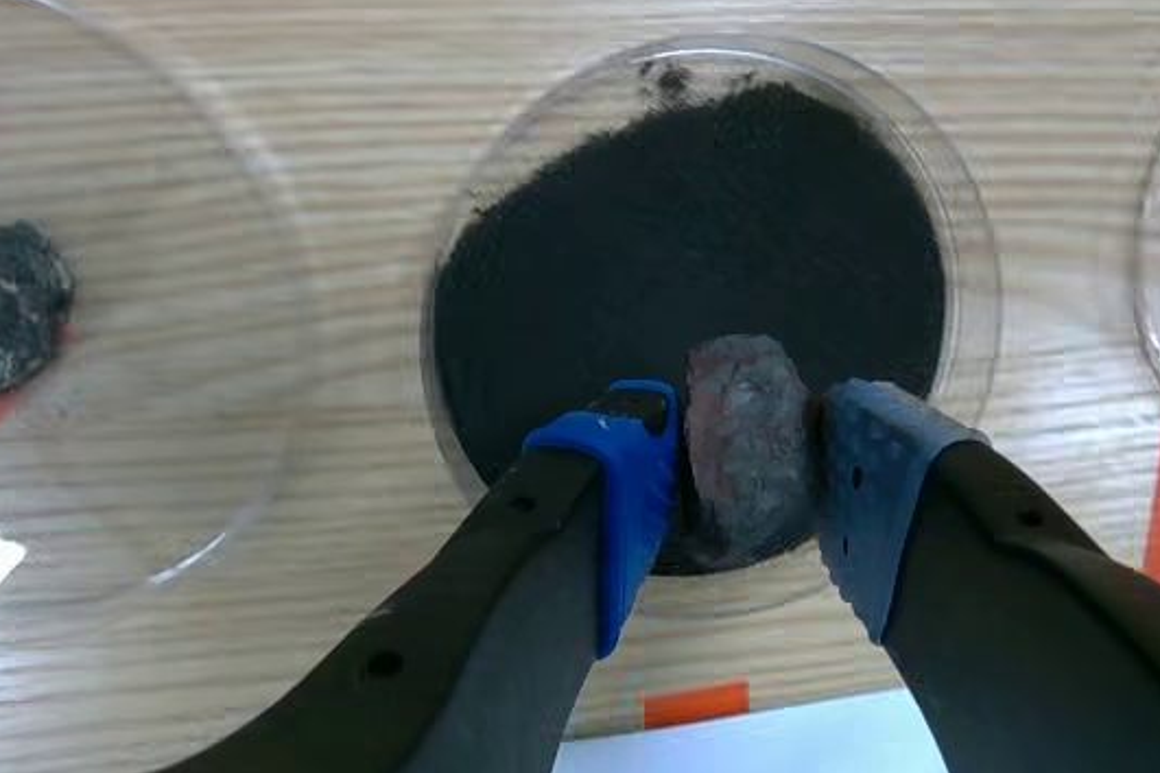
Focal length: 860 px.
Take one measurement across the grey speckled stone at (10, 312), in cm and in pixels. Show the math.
Physical span: about 2.8 cm
Endpoints: (10, 223), (10, 409)
Span in pixels = 409 - 223 = 186 px
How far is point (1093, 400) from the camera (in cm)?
16.6
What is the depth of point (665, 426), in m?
0.136
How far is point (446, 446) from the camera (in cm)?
14.2
